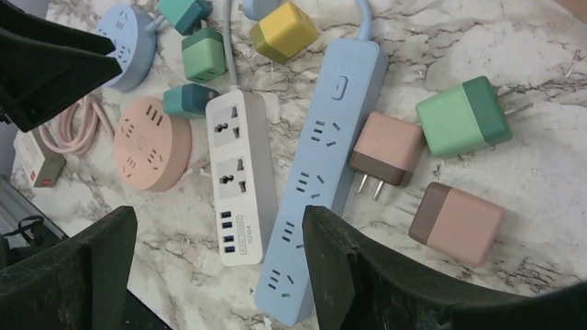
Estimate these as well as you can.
In this image, should the gripper shift left or right to widen the gap between itself and the blue strip at column 319, row 160?
(1) left
(2) right
Answer: (1)
Straight-line distance from the fingertips of the gripper to the white strip at column 239, row 170: greater than 30 cm?
(1) Yes
(2) No
Answer: (2)
